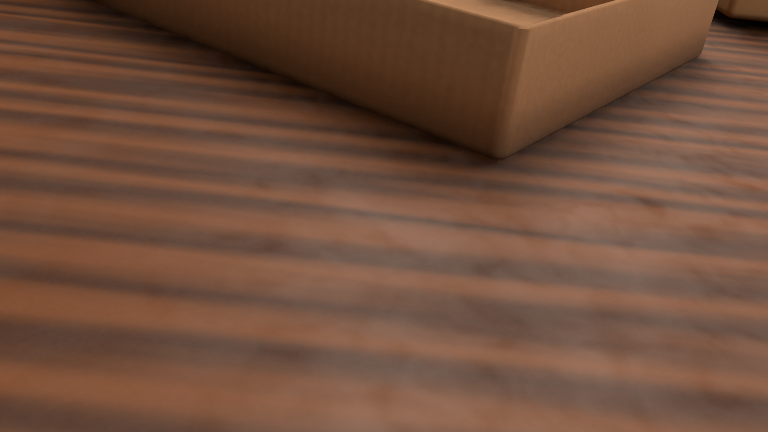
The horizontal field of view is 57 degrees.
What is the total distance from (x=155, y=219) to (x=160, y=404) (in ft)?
0.386

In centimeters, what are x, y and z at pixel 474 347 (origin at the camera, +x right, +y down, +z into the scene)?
(3.4, 4.9, 26.4)

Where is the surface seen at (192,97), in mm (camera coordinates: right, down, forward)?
(-124, -76, 456)

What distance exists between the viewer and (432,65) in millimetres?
418

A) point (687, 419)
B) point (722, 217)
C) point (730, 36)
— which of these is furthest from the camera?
point (730, 36)

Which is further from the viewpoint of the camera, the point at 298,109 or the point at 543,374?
the point at 298,109

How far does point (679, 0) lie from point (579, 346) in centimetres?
39.4

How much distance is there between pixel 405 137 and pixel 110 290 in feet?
0.702

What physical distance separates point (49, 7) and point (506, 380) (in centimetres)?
53.7

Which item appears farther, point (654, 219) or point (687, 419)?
point (654, 219)

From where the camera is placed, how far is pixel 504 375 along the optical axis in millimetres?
253

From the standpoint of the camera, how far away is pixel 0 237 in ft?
0.972

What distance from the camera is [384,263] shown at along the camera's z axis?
0.308m

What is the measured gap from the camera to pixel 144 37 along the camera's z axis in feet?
1.825

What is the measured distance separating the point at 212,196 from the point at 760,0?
0.698 meters

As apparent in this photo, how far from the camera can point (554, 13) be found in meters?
0.751

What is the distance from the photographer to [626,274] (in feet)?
1.051

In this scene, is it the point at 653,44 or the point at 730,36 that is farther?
the point at 730,36

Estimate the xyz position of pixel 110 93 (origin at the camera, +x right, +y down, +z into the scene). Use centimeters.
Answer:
(-17.3, -7.8, 44.8)

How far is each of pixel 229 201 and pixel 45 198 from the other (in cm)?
8.3

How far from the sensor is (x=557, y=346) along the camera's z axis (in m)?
0.270

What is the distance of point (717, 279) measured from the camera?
324 millimetres

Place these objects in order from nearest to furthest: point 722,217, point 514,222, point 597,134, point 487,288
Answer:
point 487,288, point 514,222, point 722,217, point 597,134
